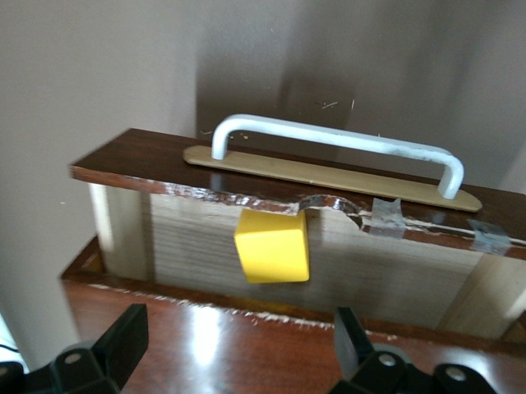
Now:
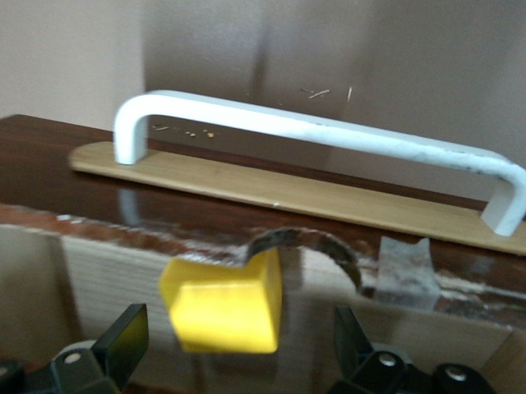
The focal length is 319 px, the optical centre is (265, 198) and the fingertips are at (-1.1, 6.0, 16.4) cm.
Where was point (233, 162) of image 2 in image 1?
[280, 157]
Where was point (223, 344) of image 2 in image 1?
[273, 275]
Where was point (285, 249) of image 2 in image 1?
[311, 216]
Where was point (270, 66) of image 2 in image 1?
[293, 86]
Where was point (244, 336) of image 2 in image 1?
[288, 266]
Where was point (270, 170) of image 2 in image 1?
[304, 162]
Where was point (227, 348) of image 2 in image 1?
[275, 278]
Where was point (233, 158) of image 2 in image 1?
[279, 155]
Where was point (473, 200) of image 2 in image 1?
[432, 179]
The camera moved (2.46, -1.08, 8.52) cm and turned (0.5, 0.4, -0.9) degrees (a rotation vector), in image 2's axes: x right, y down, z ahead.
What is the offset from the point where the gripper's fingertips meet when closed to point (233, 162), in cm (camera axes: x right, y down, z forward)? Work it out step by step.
In image 1: (280, 157)
Lens distortion: small
Without the rotation = (280, 157) rotated by (-0.5, -0.4, 0.9) degrees = (278, 160)
Disparity in x = 278 − 233 = 45 px
Pixels from centre = 278 − 265 = 13 px
Depth = (focal length × move right − pixels from centre × move ahead) ÷ disparity = (319 × 2.46 − 13 × 8.52) ÷ 45 = (784.74 − 110.76) ÷ 45 = 673.98 ÷ 45 = 15.0 cm
Right of the camera = (x − centre x) × depth ÷ focal length = (233 − 265) × 15.0 ÷ 319 = -1.5 cm
Down from the camera = (y − centre y) × depth ÷ focal length = (162 − 198) × 15.0 ÷ 319 = -1.7 cm
Offset = (right, down, depth) − fingertips = (-1.5, -1.7, 15.0) − (-1.1, 6.0, 16.4) = (-0.4, -7.7, -1.4) cm
If I closed now, would that point be between the fingertips? no
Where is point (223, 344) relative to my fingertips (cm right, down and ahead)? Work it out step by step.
In image 1: (273, 275)
Lens distortion: small
Without the rotation = (273, 275) rotated by (-0.5, -0.4, 0.9) degrees = (270, 278)
Disparity in y = 278 − 344 = -66 px
Pixels from centre = 278 − 198 = 80 px
Depth = (focal length × move down − pixels from centre × move ahead) ÷ disparity = (319 × (-1.08) − 80 × 8.52) ÷ (-66) = (-344.52 − 681.6) ÷ (-66) = -1026.12 ÷ (-66) = 15.5 cm
Right of the camera = (x − centre x) × depth ÷ focal length = (223 − 265) × 15.5 ÷ 319 = -2.0 cm
Down from the camera = (y − centre y) × depth ÷ focal length = (344 − 198) × 15.5 ÷ 319 = 7.1 cm
Offset = (right, down, depth) − fingertips = (-2.0, 7.1, 15.5) − (-1.1, 6.0, 16.4) = (-0.9, 1.1, -0.9) cm
If I closed now, would that point be between the fingertips? maybe
